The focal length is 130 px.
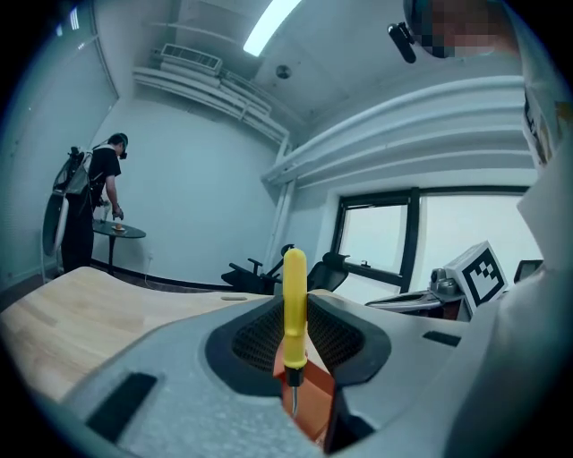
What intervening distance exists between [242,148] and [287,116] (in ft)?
3.282

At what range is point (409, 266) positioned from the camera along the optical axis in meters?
0.929

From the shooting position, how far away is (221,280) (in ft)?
6.345

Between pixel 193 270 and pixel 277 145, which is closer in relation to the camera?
pixel 193 270

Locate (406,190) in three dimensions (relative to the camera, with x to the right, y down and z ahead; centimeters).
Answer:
(118.2, -38.8, 109.1)

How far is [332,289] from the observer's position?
1.026 meters

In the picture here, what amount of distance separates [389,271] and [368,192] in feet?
2.988

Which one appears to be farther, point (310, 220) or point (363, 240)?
point (310, 220)

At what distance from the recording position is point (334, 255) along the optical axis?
1.326 metres

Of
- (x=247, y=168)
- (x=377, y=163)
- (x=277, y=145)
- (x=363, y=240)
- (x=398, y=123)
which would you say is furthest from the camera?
(x=277, y=145)

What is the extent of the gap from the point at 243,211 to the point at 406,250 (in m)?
2.169

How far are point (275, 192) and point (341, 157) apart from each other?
55.45 inches

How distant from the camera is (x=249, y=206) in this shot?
216.0 cm

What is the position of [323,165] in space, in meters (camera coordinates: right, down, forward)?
(0.397, -0.756, 1.478)

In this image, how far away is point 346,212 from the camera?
1.707 metres

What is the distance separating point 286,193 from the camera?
203.7 cm

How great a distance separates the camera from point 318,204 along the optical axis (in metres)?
1.736

